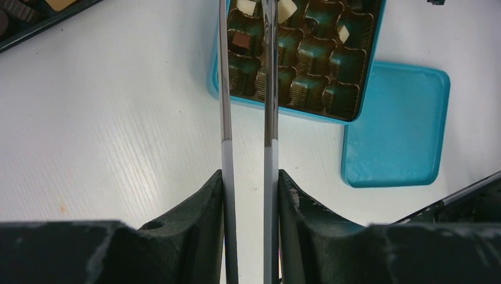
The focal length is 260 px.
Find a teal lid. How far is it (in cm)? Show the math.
Position in the image: (393, 137)
Edge pixels: (387, 186), (403, 64)
Apparent size = √((403 - 387)² + (186 - 64)²) = 123 px
Physical size ≈ 18.9 cm
Depth = focal length × physical size / apparent size = 260 × 18.9 / 123 = 40.0 cm
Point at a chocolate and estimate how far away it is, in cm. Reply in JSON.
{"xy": [35, 15], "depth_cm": 23.6}
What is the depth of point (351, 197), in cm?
38.8
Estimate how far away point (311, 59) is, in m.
0.304
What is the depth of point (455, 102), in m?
0.428
